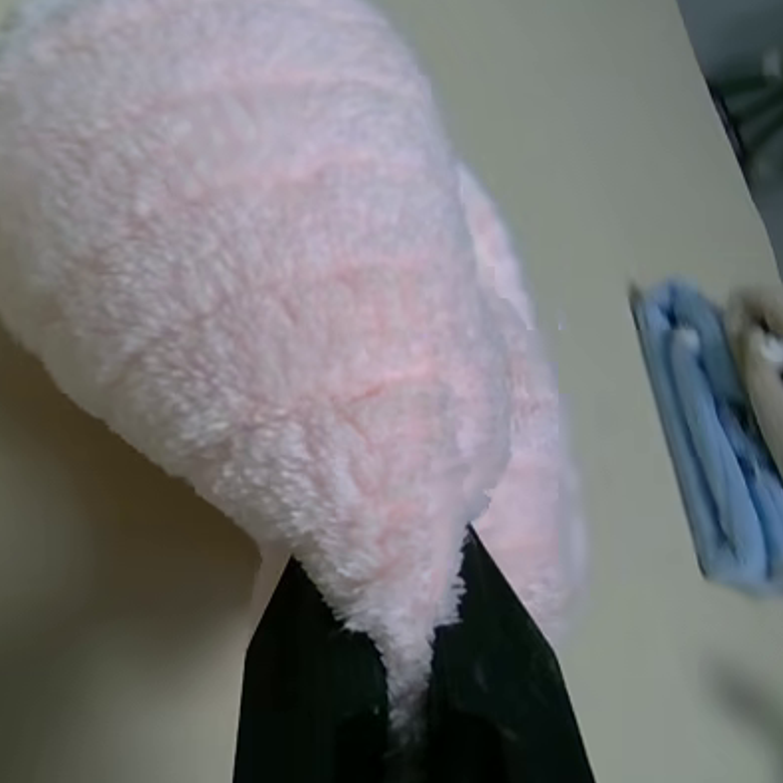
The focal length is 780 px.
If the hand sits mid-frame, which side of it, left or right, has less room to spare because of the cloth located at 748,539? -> right
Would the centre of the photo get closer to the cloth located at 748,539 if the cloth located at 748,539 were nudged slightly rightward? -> no
